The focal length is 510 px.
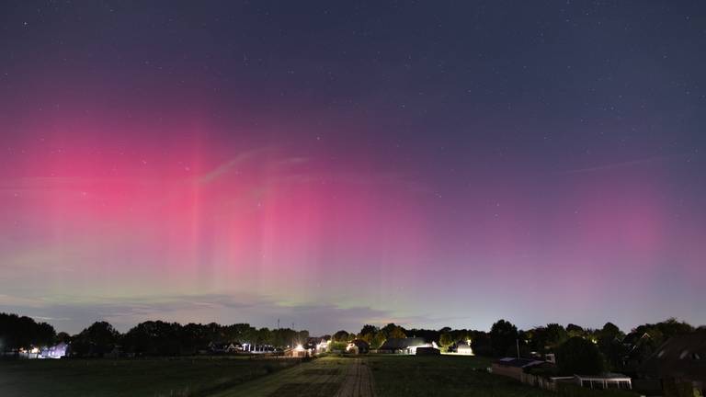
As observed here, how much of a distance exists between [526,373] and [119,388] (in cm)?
5663

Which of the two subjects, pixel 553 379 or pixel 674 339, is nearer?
pixel 553 379

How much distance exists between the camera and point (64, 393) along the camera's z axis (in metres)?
60.6

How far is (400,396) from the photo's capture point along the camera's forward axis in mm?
52438

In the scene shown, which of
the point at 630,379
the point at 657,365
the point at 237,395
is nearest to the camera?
the point at 237,395

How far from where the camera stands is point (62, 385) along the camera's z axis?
70812 mm

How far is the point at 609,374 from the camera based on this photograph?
66.8 meters

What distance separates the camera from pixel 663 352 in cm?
7869

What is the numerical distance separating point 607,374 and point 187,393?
5215 cm

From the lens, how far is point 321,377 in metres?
77.6

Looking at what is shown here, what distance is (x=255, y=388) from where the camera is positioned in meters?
62.0

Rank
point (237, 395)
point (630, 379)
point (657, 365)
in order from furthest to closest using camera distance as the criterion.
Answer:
point (657, 365)
point (630, 379)
point (237, 395)

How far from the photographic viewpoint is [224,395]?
5378 centimetres

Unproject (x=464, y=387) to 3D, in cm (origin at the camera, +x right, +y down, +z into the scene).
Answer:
(1382, 2338, 6366)

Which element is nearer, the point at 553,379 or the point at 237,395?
the point at 237,395

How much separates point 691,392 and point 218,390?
173 feet

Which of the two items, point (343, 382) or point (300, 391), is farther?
point (343, 382)

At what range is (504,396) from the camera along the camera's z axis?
5512cm

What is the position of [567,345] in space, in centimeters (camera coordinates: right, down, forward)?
(3057, 2101, 7325)

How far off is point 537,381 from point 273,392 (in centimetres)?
3375

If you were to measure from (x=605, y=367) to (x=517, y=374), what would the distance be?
12456 mm

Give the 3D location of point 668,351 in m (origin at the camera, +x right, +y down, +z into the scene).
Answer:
(47.27, 22.91, 77.00)

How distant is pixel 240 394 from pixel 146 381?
28.7m
